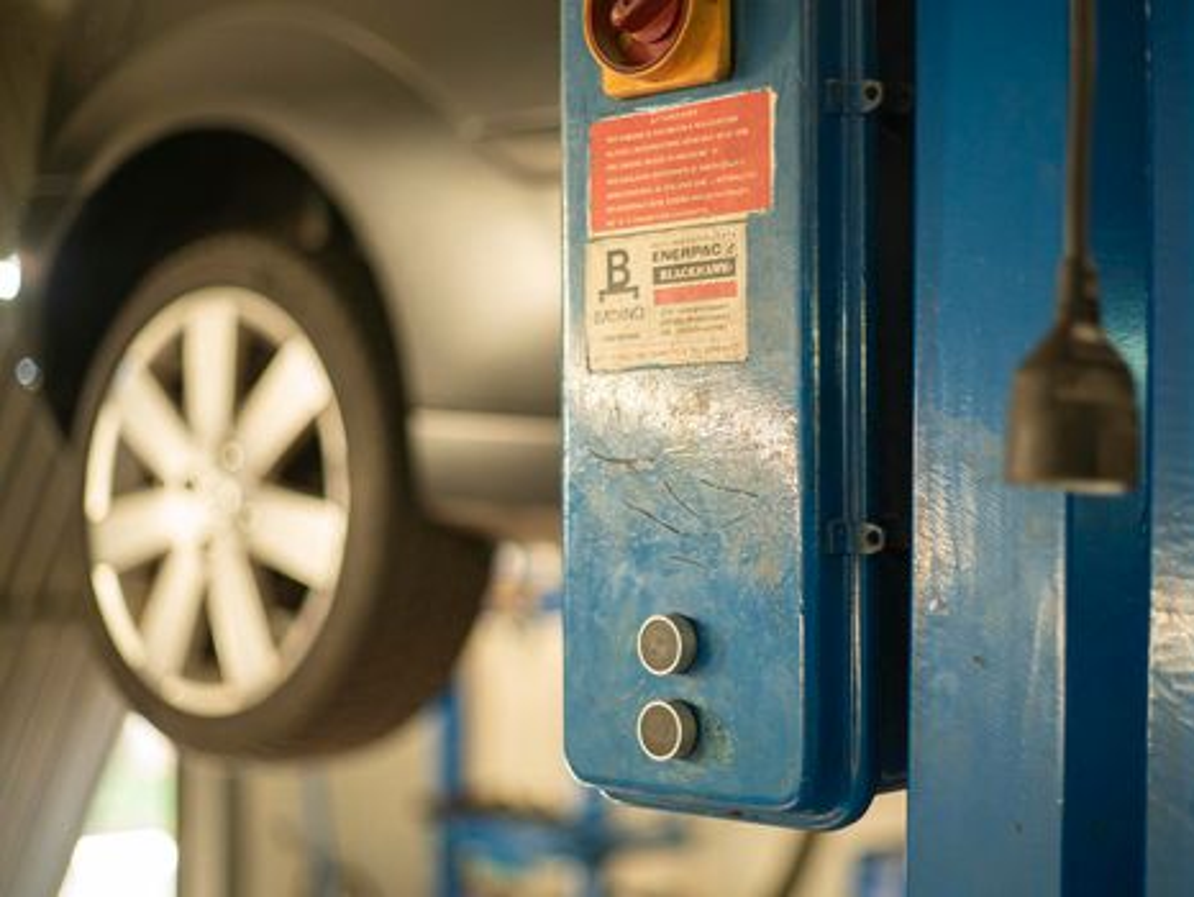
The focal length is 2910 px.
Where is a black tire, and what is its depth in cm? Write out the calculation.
Position in the image: (383, 531)
Edges: (260, 239), (362, 741)
Span in pixels = sqrt((362 - 260)^2 + (741 - 239)^2) = 512 px
Real span ≈ 57.6 cm
Distance from the camera = focal length * real span / span in pixels = 2910 * 57.6 / 512 = 327.4 cm
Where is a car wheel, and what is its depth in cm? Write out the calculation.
Position in the image: (262, 511)
Edges: (206, 239), (313, 752)
Span in pixels = sqrt((313 - 206)^2 + (752 - 239)^2) = 524 px
Real span ≈ 60.1 cm
Distance from the camera = focal length * real span / span in pixels = 2910 * 60.1 / 524 = 333.8 cm
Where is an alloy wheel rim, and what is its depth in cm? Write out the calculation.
Position in the image: (219, 498)
Edges: (208, 713), (224, 288)
Span in pixels = sqrt((224 - 208)^2 + (713 - 288)^2) = 425 px
Real span ≈ 49.3 cm
Distance from the camera = focal length * real span / span in pixels = 2910 * 49.3 / 425 = 337.6 cm
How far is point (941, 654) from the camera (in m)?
2.467
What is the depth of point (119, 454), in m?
3.473
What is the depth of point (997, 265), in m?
2.449
